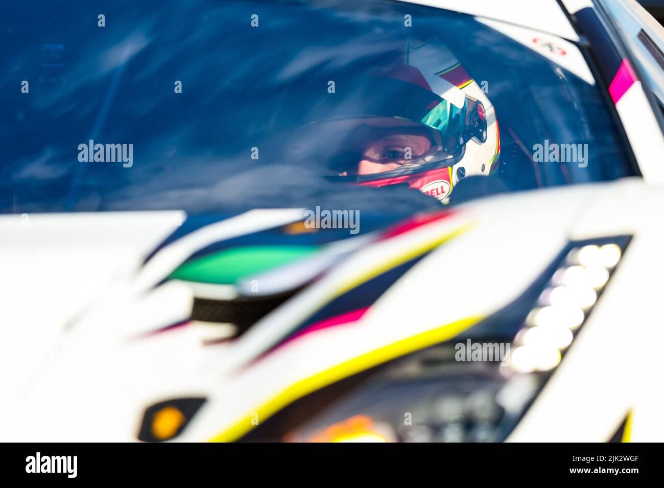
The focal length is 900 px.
Query: What does the racing helmet measure across? I need it in m.
Result: 0.22 metres
Query: The led headlight at (457, 382) and the racing helmet: which is further from the camera?
Result: the racing helmet
Query: what length is the racing helmet
I need it in m.
Result: 0.33 metres
